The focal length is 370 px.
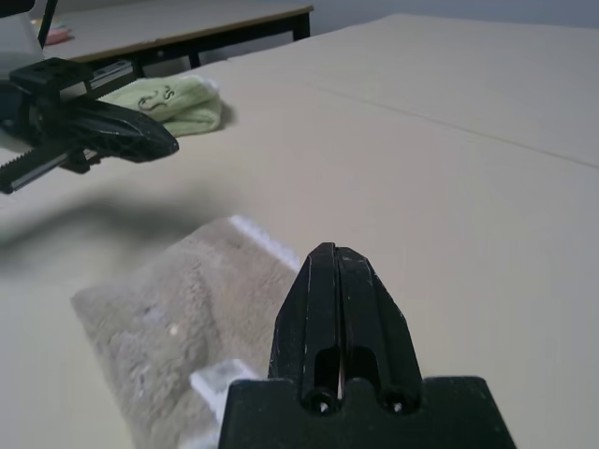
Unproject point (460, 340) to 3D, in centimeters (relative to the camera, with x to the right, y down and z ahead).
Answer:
(9.7, 6.7, 21.3)

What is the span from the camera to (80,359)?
220 millimetres

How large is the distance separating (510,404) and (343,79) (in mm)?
565

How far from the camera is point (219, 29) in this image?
115.6 cm

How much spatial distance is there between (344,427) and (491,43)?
914mm

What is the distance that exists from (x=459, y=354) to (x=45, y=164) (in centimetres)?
28.7

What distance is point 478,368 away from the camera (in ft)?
0.651

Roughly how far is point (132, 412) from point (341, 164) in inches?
11.46

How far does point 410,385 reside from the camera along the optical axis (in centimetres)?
6.8

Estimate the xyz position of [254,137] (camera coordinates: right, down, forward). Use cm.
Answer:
(-5.1, -10.9, 46.4)

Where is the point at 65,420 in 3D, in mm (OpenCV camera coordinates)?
(-119, 102, 191)

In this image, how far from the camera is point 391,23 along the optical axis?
1.023 metres

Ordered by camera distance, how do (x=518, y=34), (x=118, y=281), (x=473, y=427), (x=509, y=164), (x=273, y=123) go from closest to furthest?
(x=473, y=427) → (x=118, y=281) → (x=509, y=164) → (x=273, y=123) → (x=518, y=34)

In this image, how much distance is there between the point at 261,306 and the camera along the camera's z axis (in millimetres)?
233

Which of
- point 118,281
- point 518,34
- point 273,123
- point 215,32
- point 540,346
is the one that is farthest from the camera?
point 215,32

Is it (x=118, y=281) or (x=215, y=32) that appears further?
(x=215, y=32)

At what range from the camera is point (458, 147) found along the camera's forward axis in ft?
1.330

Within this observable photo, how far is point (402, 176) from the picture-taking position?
14.31 inches

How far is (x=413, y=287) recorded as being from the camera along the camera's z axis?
24.8 centimetres

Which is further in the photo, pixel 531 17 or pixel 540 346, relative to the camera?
pixel 531 17

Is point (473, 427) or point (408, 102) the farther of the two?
point (408, 102)

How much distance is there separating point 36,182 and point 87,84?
22.3cm

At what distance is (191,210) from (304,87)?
367 millimetres
